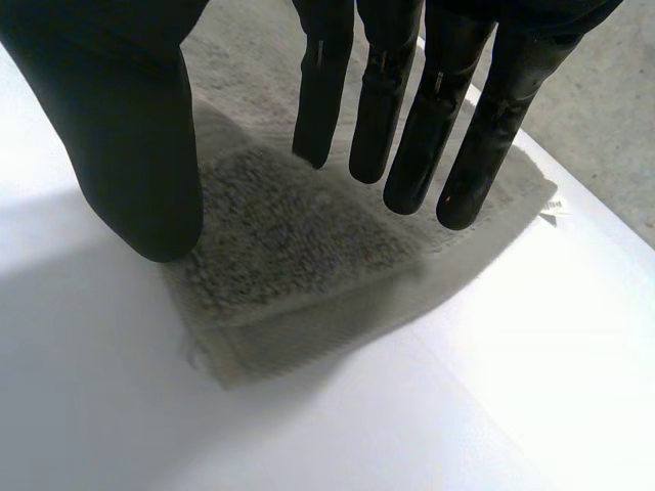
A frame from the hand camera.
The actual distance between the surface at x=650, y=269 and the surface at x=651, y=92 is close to 23 cm.
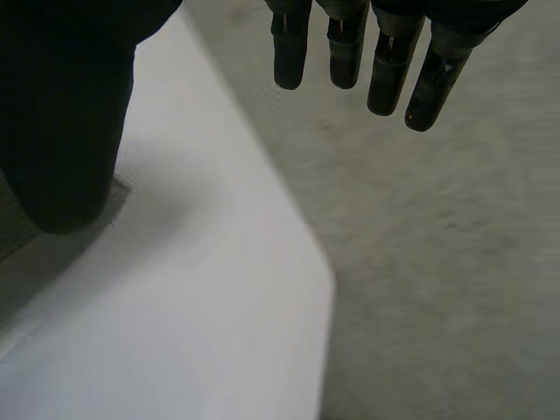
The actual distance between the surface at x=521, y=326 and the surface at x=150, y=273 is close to 63 cm.
